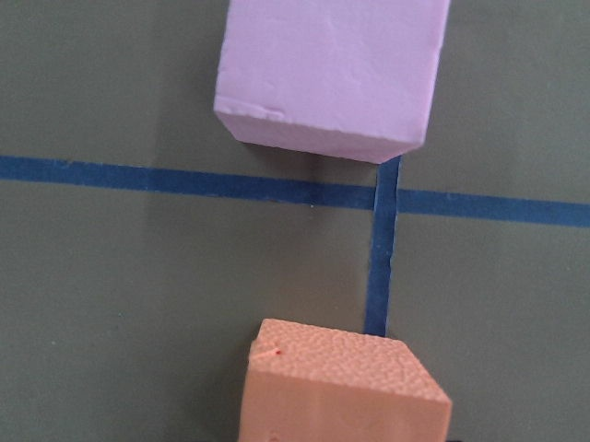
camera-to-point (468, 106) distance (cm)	17.8
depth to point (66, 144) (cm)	17.7
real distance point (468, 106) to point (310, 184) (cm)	7.3
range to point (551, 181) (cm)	17.9
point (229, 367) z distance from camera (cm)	18.0
